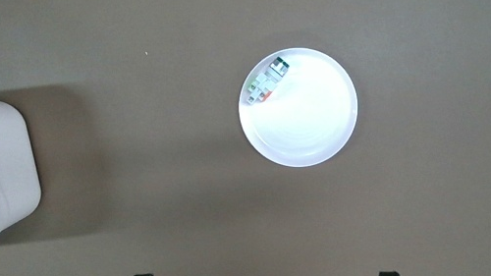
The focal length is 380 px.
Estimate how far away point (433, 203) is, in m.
0.622
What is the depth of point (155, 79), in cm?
61.0
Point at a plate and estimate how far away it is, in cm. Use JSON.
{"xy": [301, 126], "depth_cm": 60.8}
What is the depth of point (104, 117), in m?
0.622
